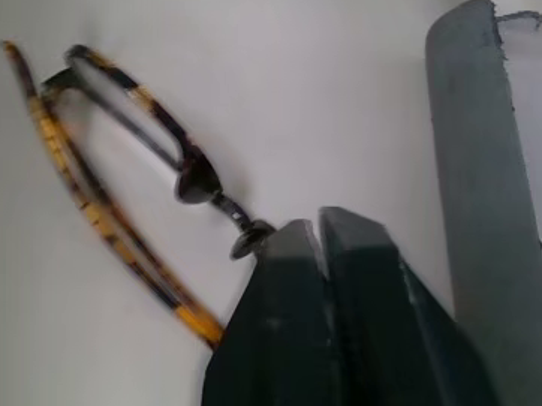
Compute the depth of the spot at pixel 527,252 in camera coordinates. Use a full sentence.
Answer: From the look of it, the spot at pixel 527,252 is 15.8 centimetres from the camera.
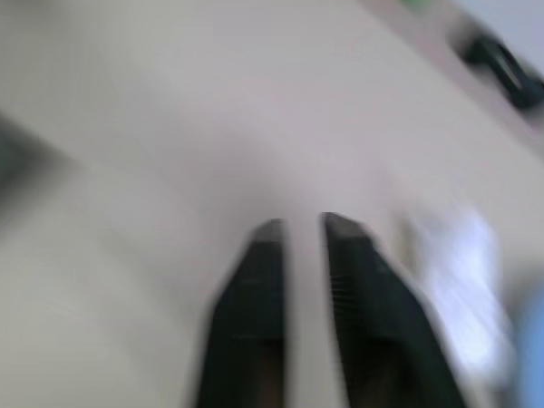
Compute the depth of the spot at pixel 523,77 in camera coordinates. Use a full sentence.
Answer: From the look of it, the spot at pixel 523,77 is 41.8 centimetres from the camera.
